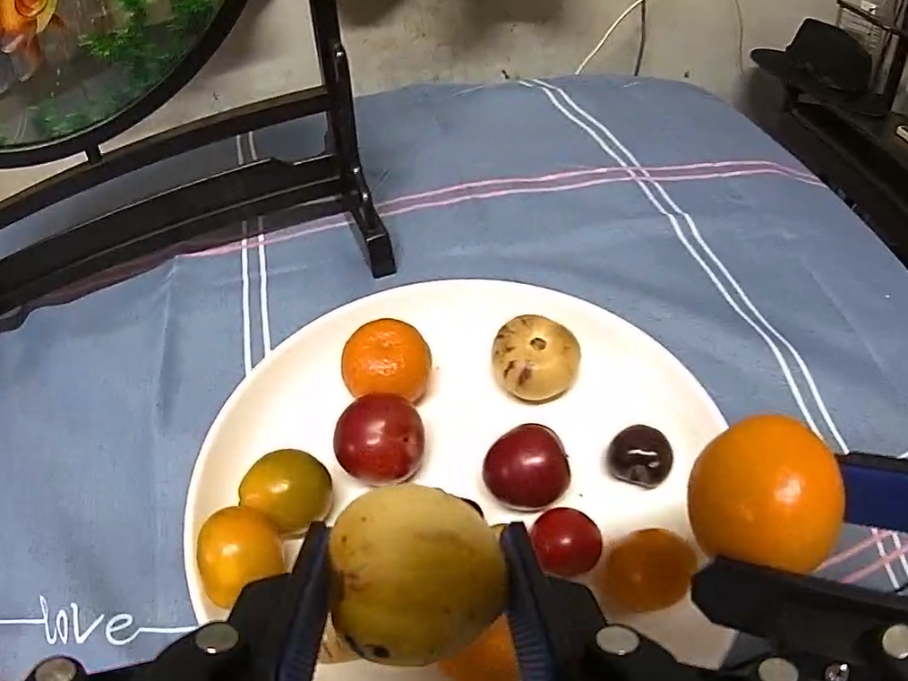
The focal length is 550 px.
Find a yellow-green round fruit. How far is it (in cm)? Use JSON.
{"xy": [419, 575], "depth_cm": 9.6}
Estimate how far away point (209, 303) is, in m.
0.36
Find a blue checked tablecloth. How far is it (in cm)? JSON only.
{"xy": [504, 221], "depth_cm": 37.6}
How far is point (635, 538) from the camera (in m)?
0.21
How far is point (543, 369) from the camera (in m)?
0.27
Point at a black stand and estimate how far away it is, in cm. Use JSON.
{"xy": [131, 228], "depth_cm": 35.2}
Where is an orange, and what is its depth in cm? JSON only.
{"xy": [768, 495], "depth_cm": 9.1}
